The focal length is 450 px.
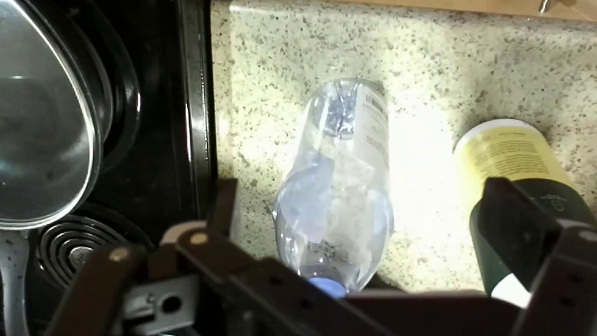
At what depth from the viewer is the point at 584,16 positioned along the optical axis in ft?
1.774

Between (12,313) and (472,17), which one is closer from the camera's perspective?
(472,17)

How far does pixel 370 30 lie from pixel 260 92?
0.122 metres

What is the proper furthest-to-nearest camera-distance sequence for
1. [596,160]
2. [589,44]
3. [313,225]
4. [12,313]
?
1. [12,313]
2. [596,160]
3. [589,44]
4. [313,225]

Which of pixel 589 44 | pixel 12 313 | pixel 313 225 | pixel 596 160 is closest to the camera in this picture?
pixel 313 225

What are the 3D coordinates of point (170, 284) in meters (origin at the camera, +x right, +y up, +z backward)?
(-0.032, -0.029, -0.112)

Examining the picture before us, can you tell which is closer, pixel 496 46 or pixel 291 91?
pixel 496 46

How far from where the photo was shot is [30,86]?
40.4cm

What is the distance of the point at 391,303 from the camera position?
96 mm

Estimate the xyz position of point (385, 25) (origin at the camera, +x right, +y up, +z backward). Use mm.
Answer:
(76, 126, -394)

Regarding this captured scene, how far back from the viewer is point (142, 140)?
43.3 centimetres

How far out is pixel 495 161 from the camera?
1.219 ft

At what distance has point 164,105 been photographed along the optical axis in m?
0.410

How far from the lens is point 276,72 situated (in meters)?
0.432

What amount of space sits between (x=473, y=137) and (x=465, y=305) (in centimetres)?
35.0

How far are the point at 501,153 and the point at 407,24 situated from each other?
0.446ft

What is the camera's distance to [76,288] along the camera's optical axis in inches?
3.72

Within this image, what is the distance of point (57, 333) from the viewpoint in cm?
8.3

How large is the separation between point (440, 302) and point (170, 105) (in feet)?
1.173

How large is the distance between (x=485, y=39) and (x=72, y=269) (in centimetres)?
51.8

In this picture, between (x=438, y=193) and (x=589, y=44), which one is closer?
(x=589, y=44)

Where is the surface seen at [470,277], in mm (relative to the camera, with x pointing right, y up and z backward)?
(200, -128, -536)

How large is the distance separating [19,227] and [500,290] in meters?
0.408
